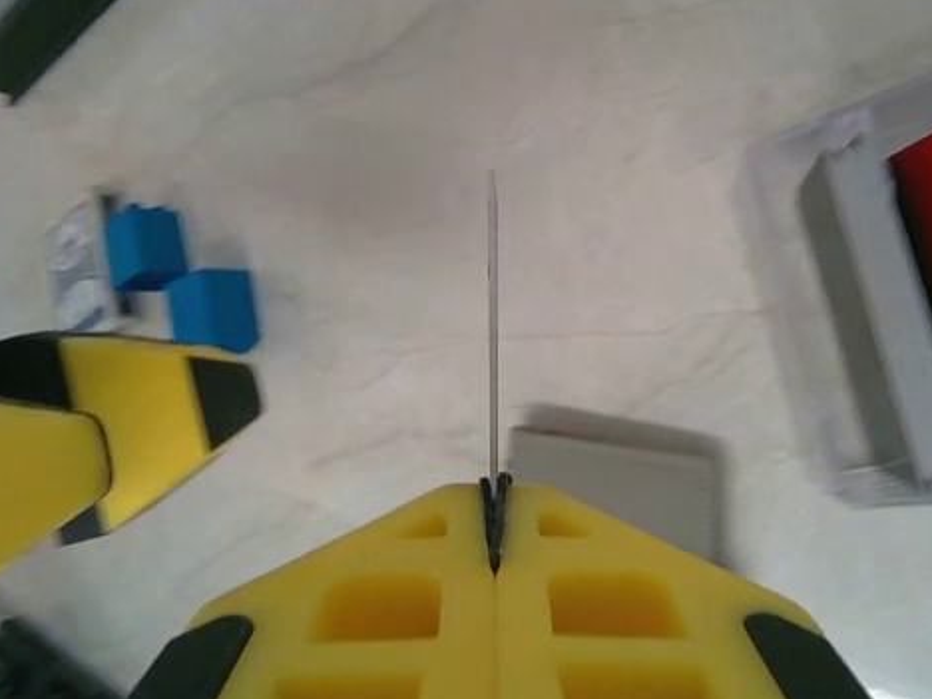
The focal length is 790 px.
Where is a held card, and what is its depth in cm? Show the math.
Position in the image: (622, 476)
Edge pixels: (521, 426), (721, 511)
Size in the image = √((721 - 521)² + (511 - 426)²) = 217 px
True size ≈ 8.0 cm
Depth = focal length · true size / size in the image = 790 · 8.0 / 217 = 29.1 cm
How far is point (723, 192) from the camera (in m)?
0.275
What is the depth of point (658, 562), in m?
0.070
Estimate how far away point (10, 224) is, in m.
0.575
